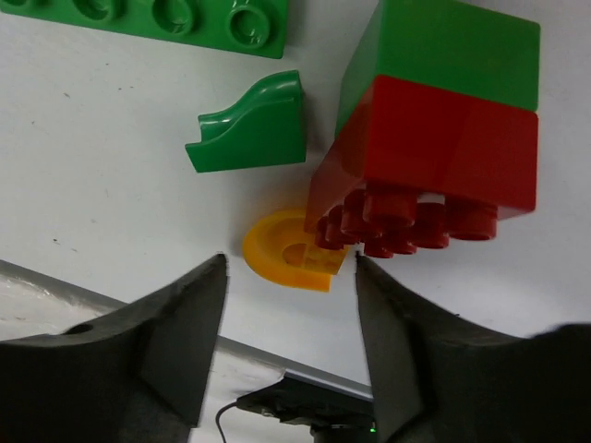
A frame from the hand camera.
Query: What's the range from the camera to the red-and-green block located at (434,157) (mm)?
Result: 62
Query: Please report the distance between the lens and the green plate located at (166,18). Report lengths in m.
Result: 0.079
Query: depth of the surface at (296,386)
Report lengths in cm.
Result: 26.9
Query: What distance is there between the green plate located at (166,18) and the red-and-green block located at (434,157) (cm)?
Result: 6.5
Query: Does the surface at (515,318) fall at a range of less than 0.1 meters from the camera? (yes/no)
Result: no
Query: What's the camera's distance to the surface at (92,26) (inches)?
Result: 3.1
